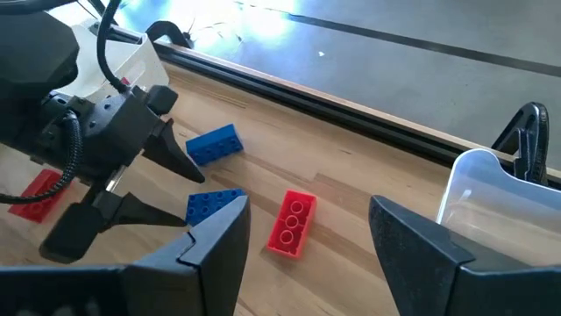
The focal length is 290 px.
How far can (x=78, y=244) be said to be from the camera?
0.215 meters

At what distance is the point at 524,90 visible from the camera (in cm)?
141.1

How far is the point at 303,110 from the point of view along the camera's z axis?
1.287 feet

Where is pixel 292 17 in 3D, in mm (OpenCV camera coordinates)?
(42, -1050, 2102)

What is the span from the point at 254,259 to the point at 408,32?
6.379ft

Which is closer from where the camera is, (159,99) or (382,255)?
(382,255)

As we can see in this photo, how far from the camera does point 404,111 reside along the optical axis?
4.771 feet

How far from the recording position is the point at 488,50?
1.603 metres

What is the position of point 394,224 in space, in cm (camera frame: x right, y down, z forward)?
(3.2, 1.9, 8.4)

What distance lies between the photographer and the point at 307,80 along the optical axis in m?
1.704

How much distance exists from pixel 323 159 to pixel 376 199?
24.4cm

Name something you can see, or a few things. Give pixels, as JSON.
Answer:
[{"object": "clear bin", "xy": [500, 206]}]

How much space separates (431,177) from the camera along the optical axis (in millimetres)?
309

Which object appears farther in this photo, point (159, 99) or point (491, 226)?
point (159, 99)

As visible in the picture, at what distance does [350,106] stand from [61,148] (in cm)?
30.4

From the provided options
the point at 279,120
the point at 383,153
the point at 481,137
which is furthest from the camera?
the point at 481,137

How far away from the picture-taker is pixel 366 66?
5.559 feet

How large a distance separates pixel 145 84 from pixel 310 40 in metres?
1.681
